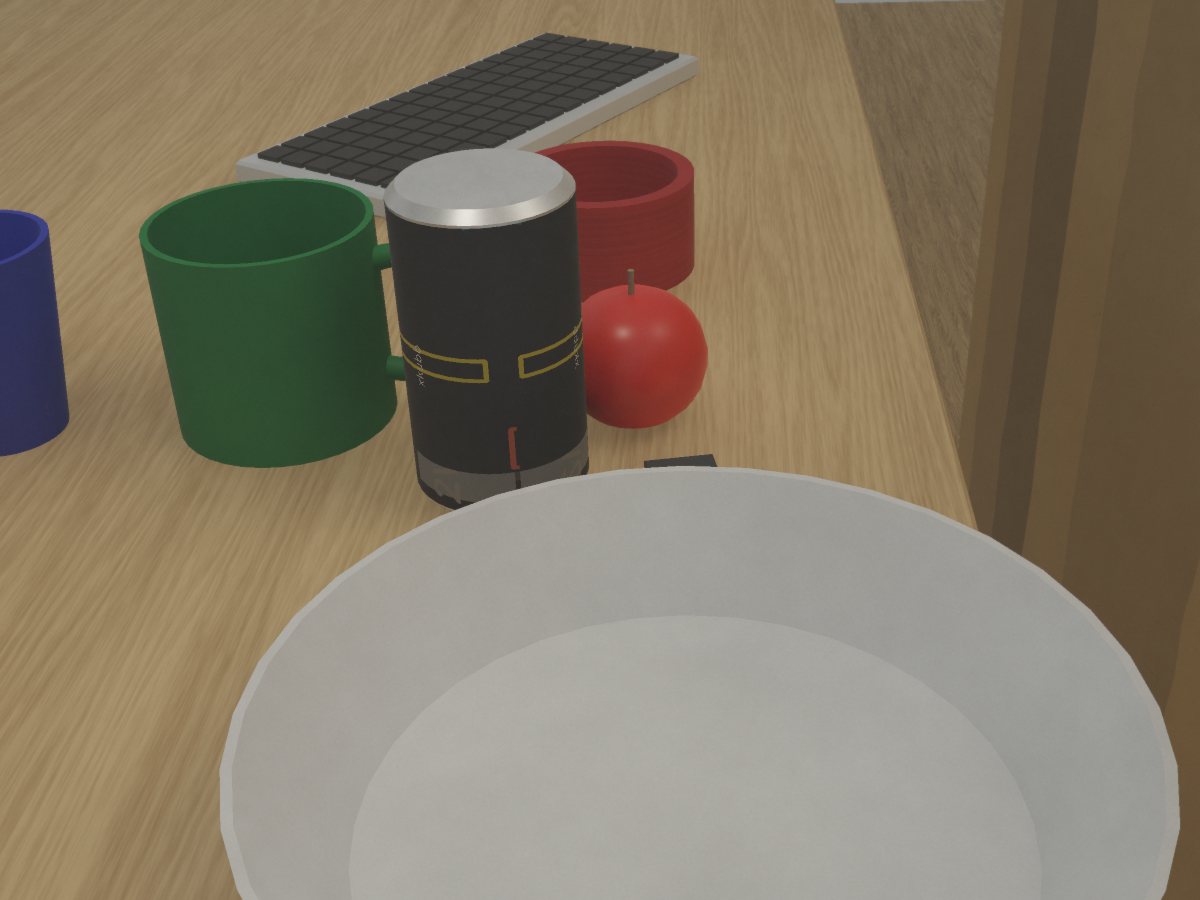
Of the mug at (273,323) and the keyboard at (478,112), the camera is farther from the keyboard.
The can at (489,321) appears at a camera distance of 0.491 m.
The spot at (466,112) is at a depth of 0.890 m.
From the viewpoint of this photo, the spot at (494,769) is 0.421 m away.
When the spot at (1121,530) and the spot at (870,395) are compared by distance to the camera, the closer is the spot at (870,395).
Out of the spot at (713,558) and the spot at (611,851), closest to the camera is the spot at (611,851).
